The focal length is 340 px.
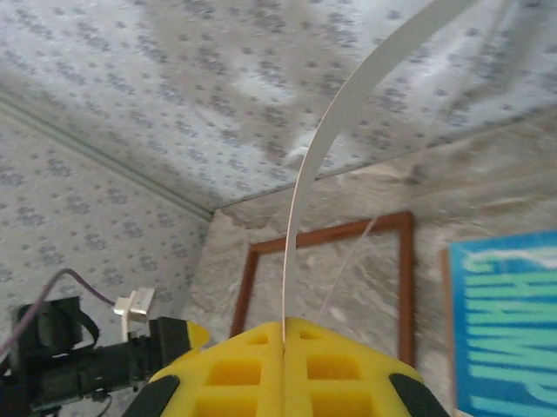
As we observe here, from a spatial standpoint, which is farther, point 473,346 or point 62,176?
point 62,176

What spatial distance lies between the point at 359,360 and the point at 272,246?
57.6 centimetres

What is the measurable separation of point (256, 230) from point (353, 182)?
0.245 m

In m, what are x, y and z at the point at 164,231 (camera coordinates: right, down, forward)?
(-0.289, 0.057, 0.856)

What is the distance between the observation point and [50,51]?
0.528 meters

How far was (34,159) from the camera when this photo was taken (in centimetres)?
68.5

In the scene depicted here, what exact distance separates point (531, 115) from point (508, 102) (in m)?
0.032

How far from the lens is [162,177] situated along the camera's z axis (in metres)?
0.831

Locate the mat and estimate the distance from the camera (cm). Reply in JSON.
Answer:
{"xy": [346, 94], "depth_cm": 10.6}

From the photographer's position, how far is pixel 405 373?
0.063m

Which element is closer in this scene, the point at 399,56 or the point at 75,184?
the point at 399,56

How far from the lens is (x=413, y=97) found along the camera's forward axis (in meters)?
0.455

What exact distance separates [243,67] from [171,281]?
1.880 feet

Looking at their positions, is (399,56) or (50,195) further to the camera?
(50,195)

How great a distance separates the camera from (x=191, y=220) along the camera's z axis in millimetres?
915

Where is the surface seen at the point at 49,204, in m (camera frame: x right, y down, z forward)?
(-0.472, -0.009, 0.690)

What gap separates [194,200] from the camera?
907 millimetres

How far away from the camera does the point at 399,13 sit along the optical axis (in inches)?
14.26
